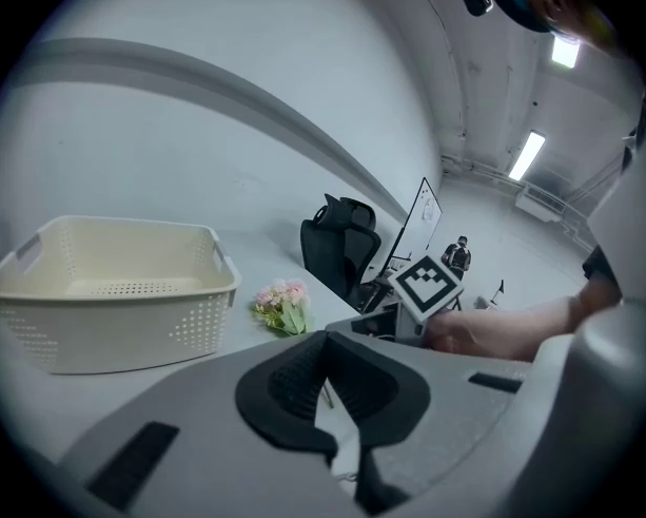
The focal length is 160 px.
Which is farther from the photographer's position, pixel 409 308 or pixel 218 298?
pixel 218 298

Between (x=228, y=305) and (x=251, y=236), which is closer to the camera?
(x=228, y=305)

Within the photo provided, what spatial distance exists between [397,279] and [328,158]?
1.26 meters

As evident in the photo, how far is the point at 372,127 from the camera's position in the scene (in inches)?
42.87

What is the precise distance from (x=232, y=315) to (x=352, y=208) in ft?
3.03

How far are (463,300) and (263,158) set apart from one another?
14.185 ft

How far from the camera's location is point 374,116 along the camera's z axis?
104.7 centimetres

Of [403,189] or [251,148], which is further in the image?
[403,189]

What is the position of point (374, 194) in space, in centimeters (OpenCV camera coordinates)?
(60.9, -76.5, 175.1)

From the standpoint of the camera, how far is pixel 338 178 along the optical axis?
4.262ft

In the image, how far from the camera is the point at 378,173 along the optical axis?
55.25 inches

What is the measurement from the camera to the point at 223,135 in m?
0.64

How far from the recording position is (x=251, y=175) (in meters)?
0.84

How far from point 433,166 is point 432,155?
0.943 feet

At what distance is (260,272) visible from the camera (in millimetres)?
528

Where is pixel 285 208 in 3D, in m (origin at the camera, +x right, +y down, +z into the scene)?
(-0.273, -0.362, 1.096)

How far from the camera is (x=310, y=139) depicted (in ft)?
3.14

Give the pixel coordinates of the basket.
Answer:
(108, 306)
